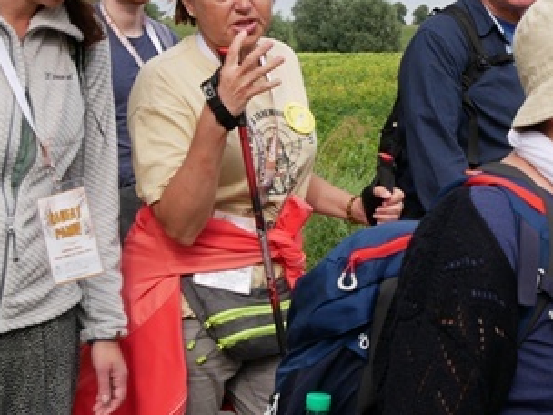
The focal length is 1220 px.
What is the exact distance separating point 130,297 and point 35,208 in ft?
1.38

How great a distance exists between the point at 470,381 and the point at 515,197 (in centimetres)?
29

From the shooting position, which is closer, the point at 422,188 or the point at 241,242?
the point at 241,242

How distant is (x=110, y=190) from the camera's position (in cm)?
281

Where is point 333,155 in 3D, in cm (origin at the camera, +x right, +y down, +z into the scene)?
(57, -51, 1213)

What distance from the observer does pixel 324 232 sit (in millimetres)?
8394

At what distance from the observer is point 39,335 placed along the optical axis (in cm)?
265

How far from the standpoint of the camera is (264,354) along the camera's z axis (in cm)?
292

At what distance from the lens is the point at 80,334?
9.16 ft

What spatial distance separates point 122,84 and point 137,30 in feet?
1.30

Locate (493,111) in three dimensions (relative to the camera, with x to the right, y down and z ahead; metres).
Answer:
(0.68, -0.30, 3.77)

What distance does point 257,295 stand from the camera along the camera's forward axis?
2922mm

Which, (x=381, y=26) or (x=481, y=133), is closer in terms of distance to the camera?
(x=481, y=133)

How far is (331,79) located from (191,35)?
36112 millimetres

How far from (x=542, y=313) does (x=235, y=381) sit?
53.5 inches

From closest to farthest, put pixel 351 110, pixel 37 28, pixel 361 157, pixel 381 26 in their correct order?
1. pixel 37 28
2. pixel 361 157
3. pixel 351 110
4. pixel 381 26

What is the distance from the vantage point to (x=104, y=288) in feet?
9.11

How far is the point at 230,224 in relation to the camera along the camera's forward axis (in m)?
2.89

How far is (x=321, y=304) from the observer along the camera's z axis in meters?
2.03

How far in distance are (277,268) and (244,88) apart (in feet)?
1.89

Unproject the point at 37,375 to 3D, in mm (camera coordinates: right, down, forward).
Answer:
(-499, 352, 2663)

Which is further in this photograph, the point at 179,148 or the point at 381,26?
the point at 381,26

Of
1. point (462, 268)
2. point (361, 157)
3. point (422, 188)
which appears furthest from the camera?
point (361, 157)
